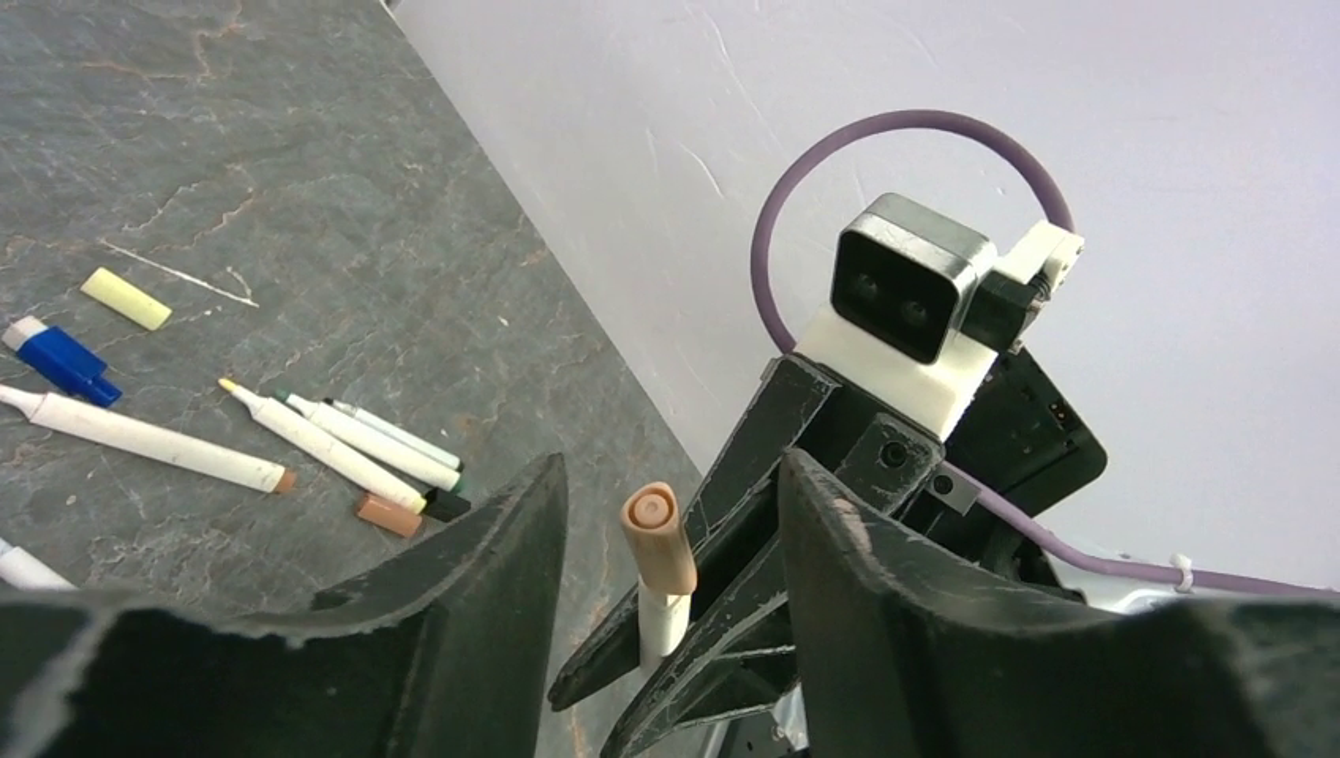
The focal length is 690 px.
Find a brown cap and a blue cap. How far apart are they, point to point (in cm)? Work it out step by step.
Brown cap: at (648, 514), depth ≈ 13.4 cm
Blue cap: at (40, 343), depth ≈ 25.3 cm
Offset in the image plane ≈ 23.6 cm
Depth offset = 25.3 - 13.4 = 11.9 cm
Total distance = √(offset in the image plane² + depth offset²) = √(23.6² + 11.9²) = 26.4 cm
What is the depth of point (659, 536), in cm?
13.4
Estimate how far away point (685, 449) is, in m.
0.686
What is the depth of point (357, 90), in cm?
54.6
